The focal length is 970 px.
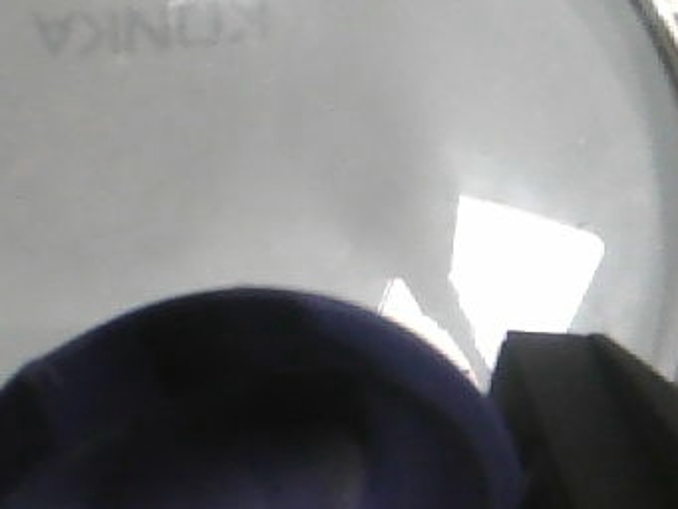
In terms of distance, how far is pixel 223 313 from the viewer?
0.291 feet

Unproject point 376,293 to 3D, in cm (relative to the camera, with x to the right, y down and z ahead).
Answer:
(0.6, 0.6, 16.1)

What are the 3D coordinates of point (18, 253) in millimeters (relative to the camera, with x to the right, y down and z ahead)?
(-50, 0, 149)

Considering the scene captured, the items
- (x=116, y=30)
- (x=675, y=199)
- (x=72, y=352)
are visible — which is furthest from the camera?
(x=675, y=199)

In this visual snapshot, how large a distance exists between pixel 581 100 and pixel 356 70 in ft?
0.116

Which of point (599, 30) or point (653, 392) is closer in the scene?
point (653, 392)

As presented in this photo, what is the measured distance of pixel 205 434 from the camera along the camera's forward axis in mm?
91

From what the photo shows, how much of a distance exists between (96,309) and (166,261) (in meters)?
0.014

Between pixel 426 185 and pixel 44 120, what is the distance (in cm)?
6.0

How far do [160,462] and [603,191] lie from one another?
0.095 metres

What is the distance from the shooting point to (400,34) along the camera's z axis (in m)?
0.146

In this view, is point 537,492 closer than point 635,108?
Yes

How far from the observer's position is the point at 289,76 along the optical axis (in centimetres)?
14.5

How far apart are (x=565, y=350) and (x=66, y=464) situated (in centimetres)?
5.4

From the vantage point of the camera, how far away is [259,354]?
0.296ft

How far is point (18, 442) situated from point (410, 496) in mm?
36

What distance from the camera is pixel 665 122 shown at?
0.158 metres

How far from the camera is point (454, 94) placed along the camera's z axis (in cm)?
15.0

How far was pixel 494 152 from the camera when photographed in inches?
6.10

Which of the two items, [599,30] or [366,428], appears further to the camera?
[599,30]

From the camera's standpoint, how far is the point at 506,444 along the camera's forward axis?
0.097 meters

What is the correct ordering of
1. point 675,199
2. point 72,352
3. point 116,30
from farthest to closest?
point 675,199
point 116,30
point 72,352

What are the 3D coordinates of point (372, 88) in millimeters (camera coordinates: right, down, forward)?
(5, -25, 148)
